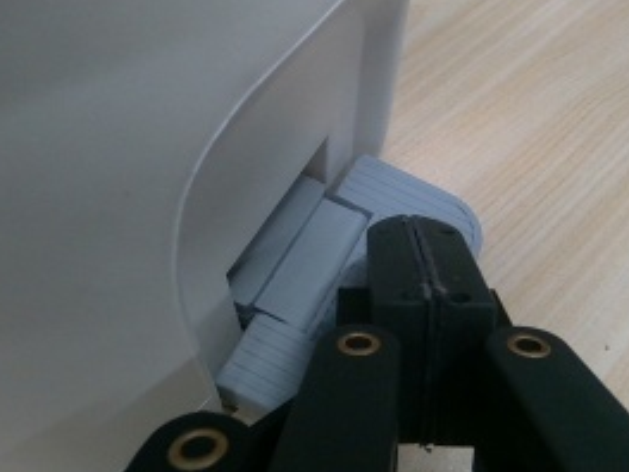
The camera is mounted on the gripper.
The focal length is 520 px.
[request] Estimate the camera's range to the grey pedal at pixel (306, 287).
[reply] around 10 cm
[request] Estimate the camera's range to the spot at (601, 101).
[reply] around 17 cm
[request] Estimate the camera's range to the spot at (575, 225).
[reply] around 14 cm
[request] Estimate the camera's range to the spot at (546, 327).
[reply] around 12 cm
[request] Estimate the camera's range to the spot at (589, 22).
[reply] around 20 cm
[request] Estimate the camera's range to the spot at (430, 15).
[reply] around 20 cm
